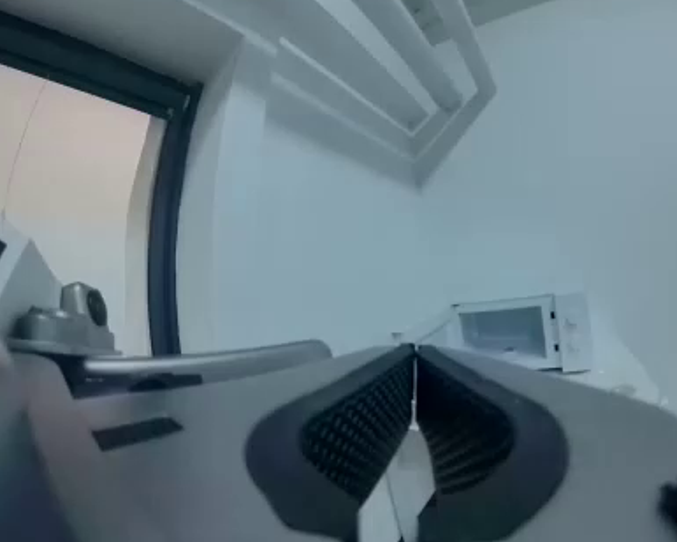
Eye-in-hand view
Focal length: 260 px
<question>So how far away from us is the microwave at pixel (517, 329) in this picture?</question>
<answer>~891 millimetres.</answer>
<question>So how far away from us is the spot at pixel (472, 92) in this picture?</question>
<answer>~1070 millimetres.</answer>
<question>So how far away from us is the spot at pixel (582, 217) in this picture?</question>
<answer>~769 millimetres.</answer>
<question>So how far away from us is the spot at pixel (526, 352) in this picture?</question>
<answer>~787 millimetres.</answer>
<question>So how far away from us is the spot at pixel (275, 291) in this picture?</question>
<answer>~716 millimetres.</answer>
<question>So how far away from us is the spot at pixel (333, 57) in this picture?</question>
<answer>~903 millimetres.</answer>
